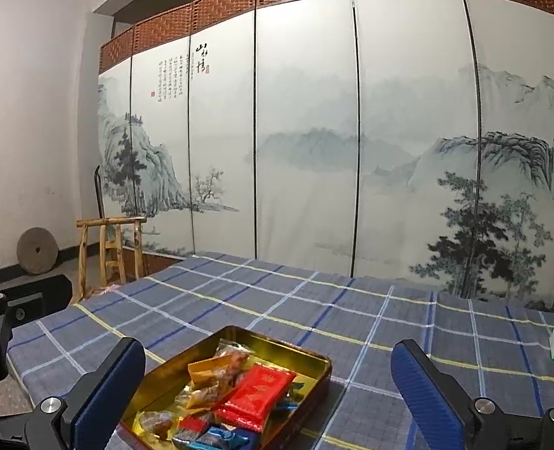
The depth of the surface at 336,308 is 608 millimeters.
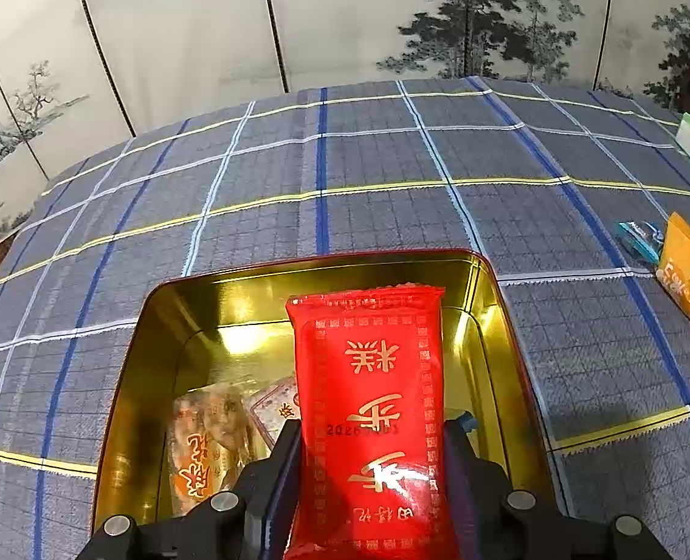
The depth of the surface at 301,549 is 85 millimeters.
